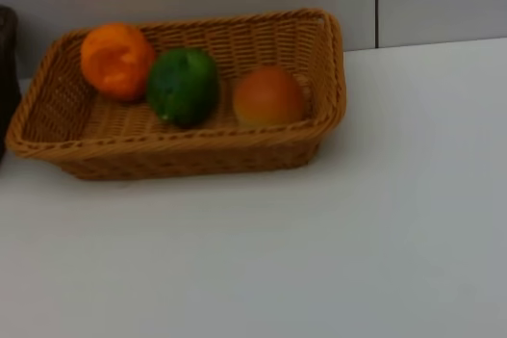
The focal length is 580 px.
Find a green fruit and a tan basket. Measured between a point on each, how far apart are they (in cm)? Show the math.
Green fruit: pixel (183, 81), depth ≈ 53.7 cm
Tan basket: pixel (67, 126), depth ≈ 57.2 cm
Difference in the image plane ≈ 12.5 cm
Depth difference = 57.2 - 53.7 = 3.5 cm
Straight-line distance = √(difference in the image plane² + depth difference²) = √(12.5² + 3.5²) = 13.0 cm
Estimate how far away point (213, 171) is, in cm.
53.2
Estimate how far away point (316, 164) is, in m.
0.536
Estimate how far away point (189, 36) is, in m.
0.587
